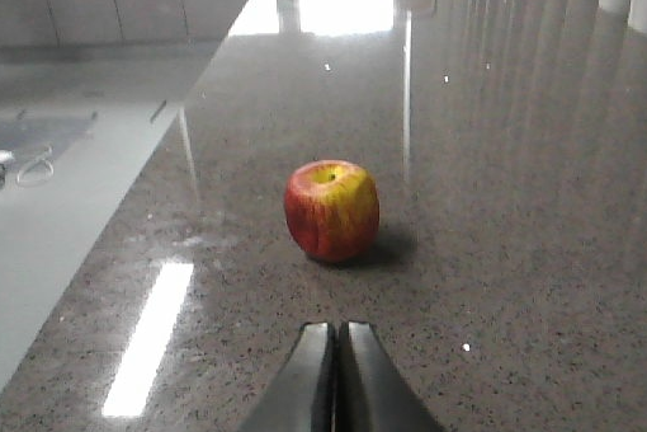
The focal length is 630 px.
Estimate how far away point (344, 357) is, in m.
0.11
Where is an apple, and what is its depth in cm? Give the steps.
Pixel: (331, 196)
Endpoints: (331, 160), (331, 262)
Span in pixels = 262 − 160 = 102 px
Real span ≈ 7.7 cm
Depth = focal length × real span ÷ span in pixels = 630 × 7.7 ÷ 102 = 47.6 cm
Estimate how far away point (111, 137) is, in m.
2.96
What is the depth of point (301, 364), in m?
0.10
